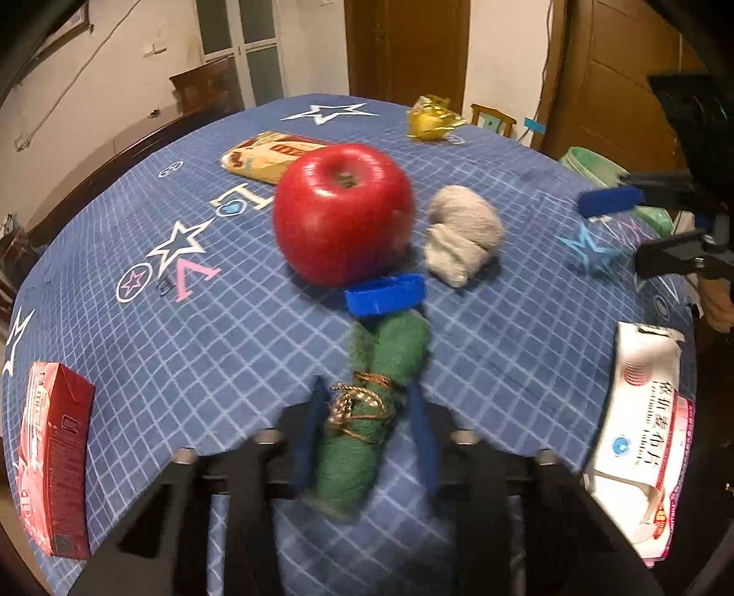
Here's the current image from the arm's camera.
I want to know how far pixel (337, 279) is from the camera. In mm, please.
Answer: Approximately 144 mm.
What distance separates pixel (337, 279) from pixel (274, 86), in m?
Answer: Around 2.54 m, point to point.
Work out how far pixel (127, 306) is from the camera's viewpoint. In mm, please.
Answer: Pixel (127, 306) sits about 159 mm away.
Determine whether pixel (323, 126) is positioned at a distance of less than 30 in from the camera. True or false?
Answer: True.
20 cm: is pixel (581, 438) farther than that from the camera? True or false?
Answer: False.
